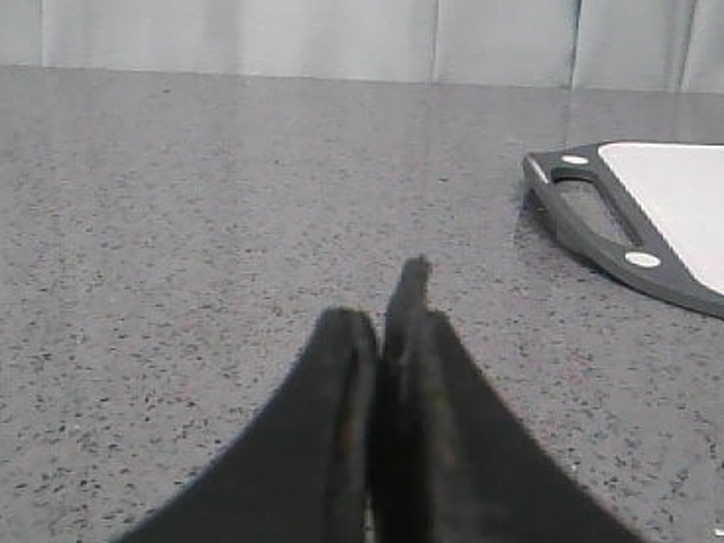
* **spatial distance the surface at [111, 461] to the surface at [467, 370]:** 8.4in
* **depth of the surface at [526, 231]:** 18.9in
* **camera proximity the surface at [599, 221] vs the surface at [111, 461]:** The surface at [111, 461]
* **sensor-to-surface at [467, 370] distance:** 4.2in
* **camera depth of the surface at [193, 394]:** 13.1in
